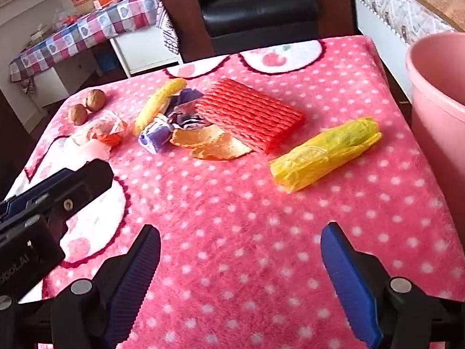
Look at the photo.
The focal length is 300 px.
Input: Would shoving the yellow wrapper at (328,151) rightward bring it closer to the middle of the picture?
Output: no
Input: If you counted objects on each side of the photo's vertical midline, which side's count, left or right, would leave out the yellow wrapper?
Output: left
